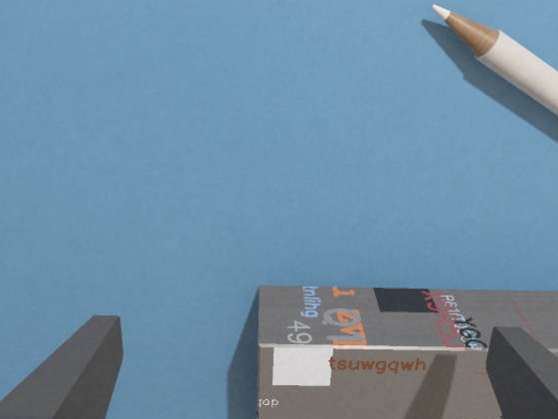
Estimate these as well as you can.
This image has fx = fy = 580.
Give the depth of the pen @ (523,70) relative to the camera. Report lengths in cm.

approx. 18.5 cm

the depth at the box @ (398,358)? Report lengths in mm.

approx. 200 mm

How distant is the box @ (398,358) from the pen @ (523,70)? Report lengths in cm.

approx. 10.3 cm

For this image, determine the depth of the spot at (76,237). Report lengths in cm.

approx. 22.0 cm

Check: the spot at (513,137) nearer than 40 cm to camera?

yes

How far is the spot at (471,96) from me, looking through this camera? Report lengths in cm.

approx. 20.0 cm

